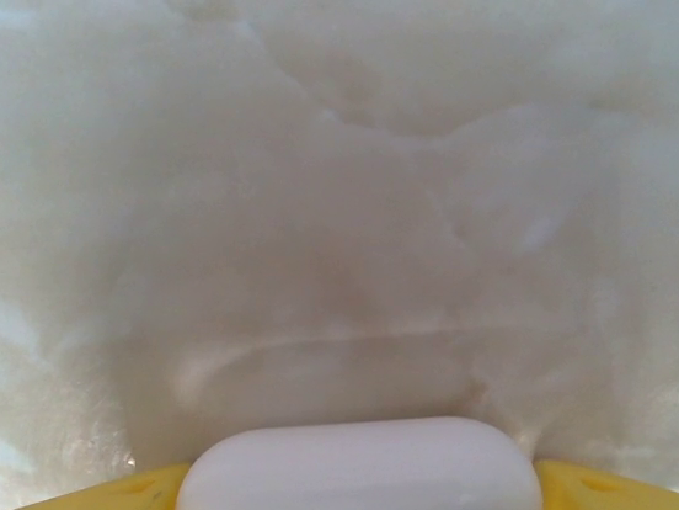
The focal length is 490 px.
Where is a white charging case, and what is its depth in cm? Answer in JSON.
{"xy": [417, 504], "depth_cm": 7.1}
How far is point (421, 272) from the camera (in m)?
0.08
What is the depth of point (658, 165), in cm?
7.2
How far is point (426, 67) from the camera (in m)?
0.07
